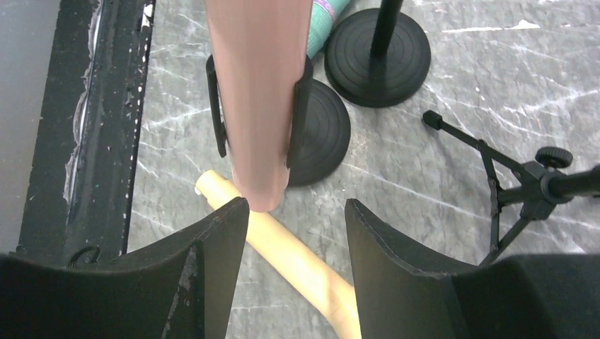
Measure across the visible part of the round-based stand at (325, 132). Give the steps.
Physical size: about 9.5 cm
Opposite edges: (313, 183), (335, 93)
Size in the image = sqrt((335 - 313)^2 + (183 - 93)^2) = 93 px
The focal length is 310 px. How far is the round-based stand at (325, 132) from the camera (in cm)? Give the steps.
Depth = focal length * physical size / size in the image = 310 * 9.5 / 93 = 31.7 cm
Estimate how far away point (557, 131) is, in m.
0.299
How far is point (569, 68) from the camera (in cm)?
30.9
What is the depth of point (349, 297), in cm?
25.4
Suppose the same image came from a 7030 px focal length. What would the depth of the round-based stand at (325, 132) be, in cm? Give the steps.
Depth = focal length * physical size / size in the image = 7030 * 9.5 / 93 = 718.1 cm
